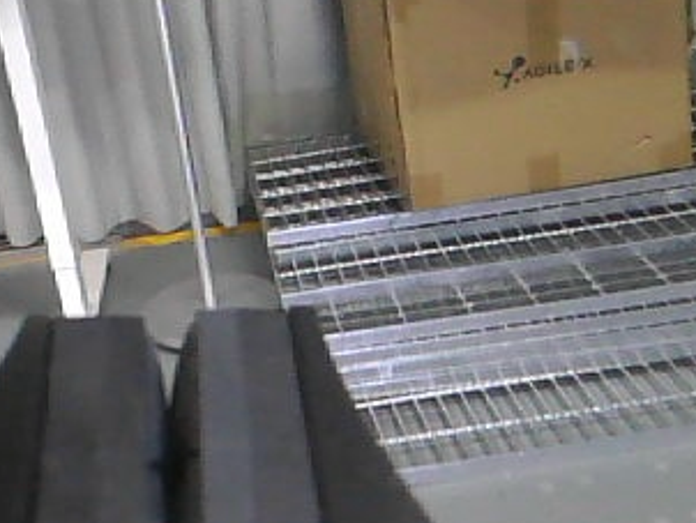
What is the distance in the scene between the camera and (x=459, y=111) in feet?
6.29

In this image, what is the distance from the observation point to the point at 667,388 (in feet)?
6.04

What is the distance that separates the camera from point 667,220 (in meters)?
2.01

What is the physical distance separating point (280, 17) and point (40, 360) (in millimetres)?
2416

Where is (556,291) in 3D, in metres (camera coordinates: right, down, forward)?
(0.321, 0.041, 1.885)

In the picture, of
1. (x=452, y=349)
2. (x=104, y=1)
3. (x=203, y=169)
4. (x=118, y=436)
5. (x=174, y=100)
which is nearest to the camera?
(x=118, y=436)

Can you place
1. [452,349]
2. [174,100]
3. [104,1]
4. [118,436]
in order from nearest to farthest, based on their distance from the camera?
[118,436]
[452,349]
[174,100]
[104,1]

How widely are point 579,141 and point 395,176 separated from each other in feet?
1.05

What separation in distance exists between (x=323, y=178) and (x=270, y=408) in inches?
83.94

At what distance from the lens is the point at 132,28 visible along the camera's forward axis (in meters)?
2.31

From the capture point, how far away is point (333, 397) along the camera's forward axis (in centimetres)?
10.5

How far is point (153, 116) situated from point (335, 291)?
2.424ft

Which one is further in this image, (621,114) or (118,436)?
(621,114)

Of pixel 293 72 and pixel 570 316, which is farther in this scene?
pixel 293 72

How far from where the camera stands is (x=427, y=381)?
1.83m

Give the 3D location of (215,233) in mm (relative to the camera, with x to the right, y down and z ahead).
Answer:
(-284, -57, 2480)

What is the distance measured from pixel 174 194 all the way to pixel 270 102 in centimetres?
30.5

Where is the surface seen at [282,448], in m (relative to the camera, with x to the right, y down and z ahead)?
(-0.006, 0.015, 0.097)

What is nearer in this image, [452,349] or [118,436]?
[118,436]

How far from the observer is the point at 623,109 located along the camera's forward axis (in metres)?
1.96

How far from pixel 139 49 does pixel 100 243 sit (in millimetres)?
441

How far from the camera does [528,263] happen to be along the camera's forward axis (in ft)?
6.28

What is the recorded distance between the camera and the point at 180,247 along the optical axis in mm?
2458
